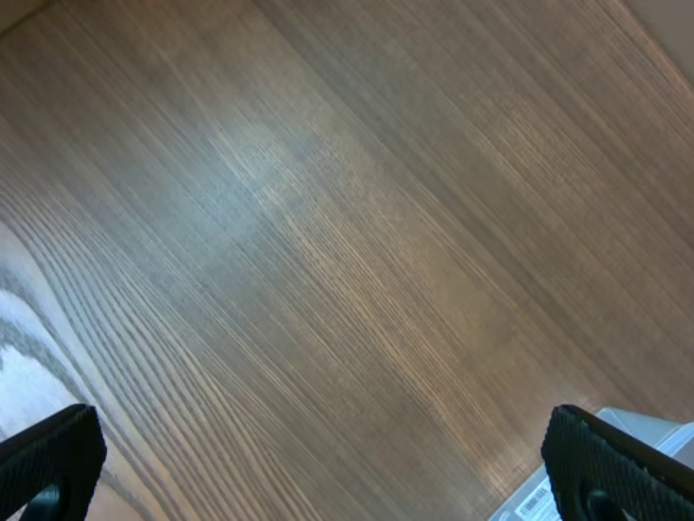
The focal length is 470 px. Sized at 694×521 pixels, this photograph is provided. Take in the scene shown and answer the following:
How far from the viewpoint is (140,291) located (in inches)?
14.74

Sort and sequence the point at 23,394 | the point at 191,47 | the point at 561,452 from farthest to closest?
the point at 191,47 > the point at 23,394 > the point at 561,452

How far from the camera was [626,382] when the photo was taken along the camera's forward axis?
41.6 centimetres

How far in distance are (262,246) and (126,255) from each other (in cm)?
11.1

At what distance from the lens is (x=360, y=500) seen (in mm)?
380

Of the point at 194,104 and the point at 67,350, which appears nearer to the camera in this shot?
the point at 67,350

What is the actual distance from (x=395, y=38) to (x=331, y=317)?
0.253 metres

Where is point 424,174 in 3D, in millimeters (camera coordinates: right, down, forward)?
(67, -75, 411)

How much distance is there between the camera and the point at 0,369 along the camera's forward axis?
0.357 metres

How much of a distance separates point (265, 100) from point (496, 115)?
0.205 metres

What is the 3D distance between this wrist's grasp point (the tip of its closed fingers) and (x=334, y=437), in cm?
30.8

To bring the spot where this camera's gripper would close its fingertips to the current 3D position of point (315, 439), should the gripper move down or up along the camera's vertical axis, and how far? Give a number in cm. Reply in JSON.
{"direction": "down", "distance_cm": 11.1}

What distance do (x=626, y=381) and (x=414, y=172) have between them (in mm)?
260

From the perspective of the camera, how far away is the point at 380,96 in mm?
413

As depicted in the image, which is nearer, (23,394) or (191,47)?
(23,394)

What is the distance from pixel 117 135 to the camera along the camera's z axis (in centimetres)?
38.3

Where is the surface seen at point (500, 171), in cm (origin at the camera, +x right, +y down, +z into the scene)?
(13.6, -7.8, 42.0)

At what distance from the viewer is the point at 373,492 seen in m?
0.382

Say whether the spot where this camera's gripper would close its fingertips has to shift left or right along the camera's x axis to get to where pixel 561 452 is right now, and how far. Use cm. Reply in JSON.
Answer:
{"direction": "right", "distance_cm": 4.6}

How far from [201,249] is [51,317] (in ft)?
0.428

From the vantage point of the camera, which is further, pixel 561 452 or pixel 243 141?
pixel 243 141

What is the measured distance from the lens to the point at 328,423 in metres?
0.383

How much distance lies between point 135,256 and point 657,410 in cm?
46.6

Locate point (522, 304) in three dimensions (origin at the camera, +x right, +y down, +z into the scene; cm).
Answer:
(15.1, 3.8, 41.1)

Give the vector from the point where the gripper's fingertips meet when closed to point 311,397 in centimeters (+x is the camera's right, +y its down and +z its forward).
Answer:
(-2.4, 7.8, 28.8)

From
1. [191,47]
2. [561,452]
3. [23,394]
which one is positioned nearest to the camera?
[561,452]

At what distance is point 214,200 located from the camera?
388mm
